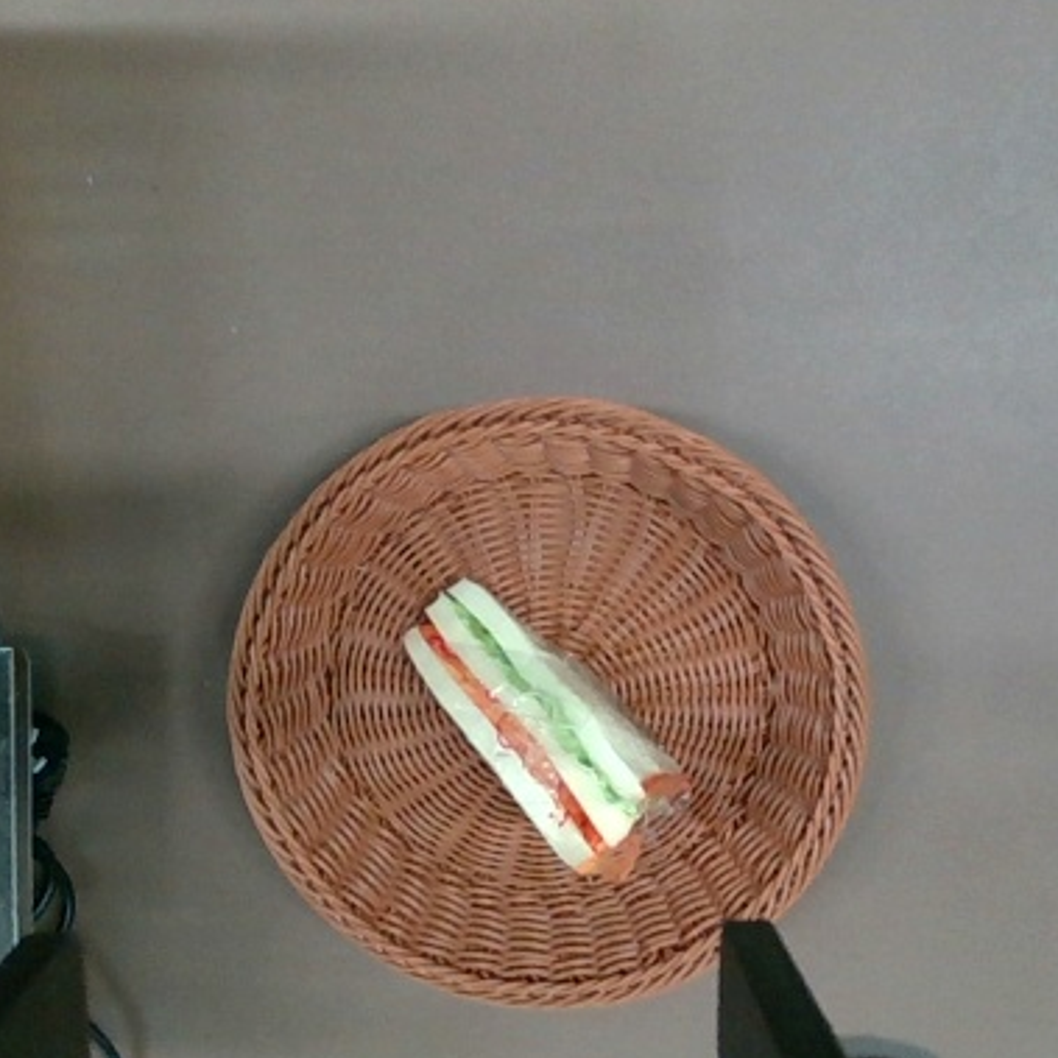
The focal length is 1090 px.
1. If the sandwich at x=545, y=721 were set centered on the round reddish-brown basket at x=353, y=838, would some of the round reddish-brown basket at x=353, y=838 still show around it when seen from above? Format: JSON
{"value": "yes"}
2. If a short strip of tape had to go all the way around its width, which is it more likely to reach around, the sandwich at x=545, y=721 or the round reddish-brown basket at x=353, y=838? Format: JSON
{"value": "the sandwich"}
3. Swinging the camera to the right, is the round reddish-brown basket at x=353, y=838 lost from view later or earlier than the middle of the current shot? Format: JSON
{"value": "earlier"}
